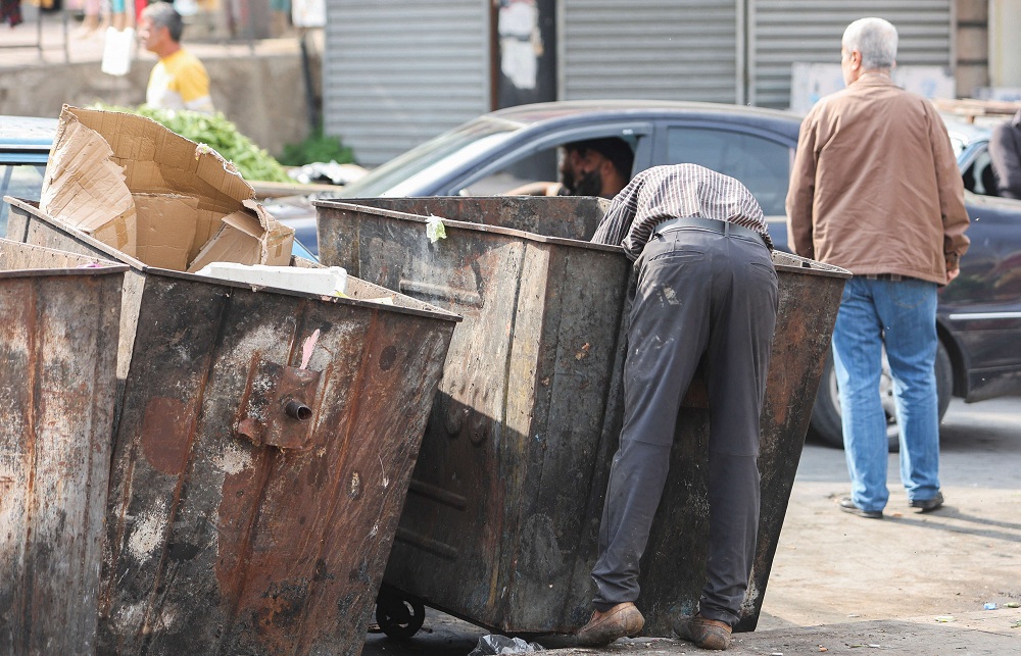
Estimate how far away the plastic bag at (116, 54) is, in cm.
1946.9
